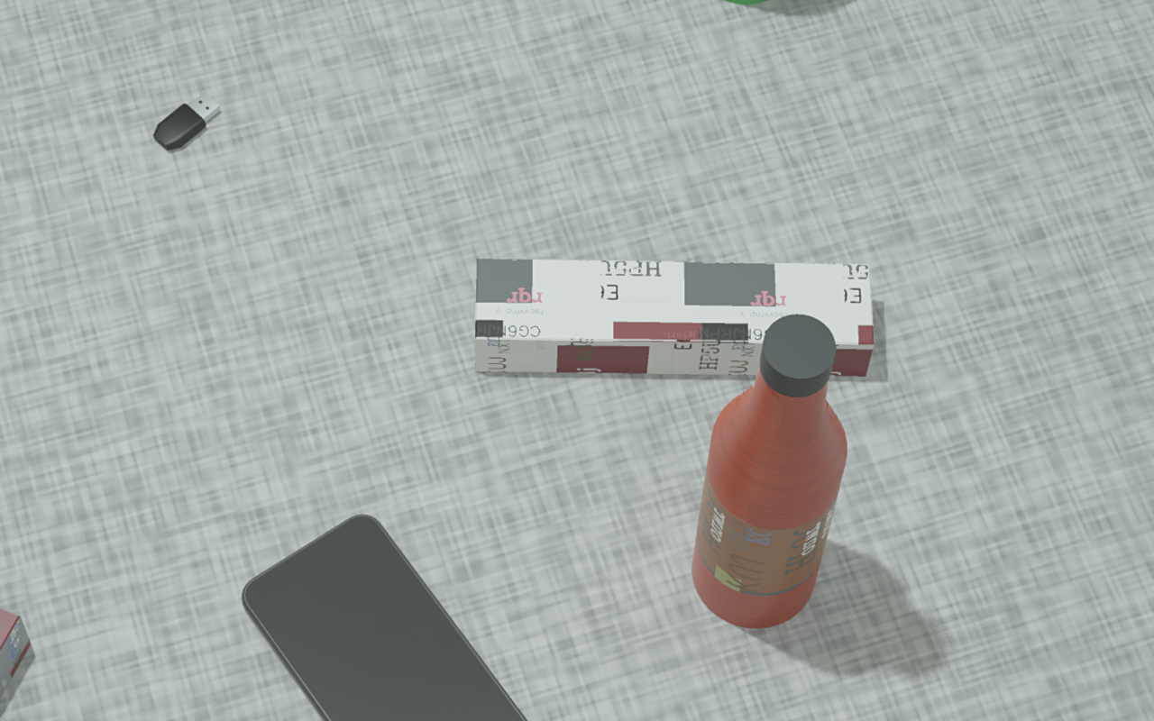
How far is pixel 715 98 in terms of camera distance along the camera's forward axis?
4.885ft

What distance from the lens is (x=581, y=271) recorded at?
139.8 centimetres

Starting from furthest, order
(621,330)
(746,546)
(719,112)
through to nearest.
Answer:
(719,112)
(621,330)
(746,546)

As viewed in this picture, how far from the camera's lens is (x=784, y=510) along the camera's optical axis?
1231mm

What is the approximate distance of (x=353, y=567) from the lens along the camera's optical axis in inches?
53.20

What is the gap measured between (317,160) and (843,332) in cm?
28.9

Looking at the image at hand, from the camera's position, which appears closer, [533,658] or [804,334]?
[804,334]

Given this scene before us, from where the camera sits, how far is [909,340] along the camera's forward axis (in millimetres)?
1425

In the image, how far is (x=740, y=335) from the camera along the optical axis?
138.4 centimetres

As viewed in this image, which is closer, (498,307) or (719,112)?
(498,307)

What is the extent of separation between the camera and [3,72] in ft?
4.873

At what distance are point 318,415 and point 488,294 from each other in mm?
103

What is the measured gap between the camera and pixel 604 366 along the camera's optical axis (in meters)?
1.405

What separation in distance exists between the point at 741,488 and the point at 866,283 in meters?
0.207

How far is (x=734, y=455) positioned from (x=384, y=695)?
0.218m

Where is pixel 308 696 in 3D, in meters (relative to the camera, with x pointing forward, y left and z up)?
(1.322, 0.125, -0.156)

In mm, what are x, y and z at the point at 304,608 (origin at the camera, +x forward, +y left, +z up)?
(1341, 129, -117)
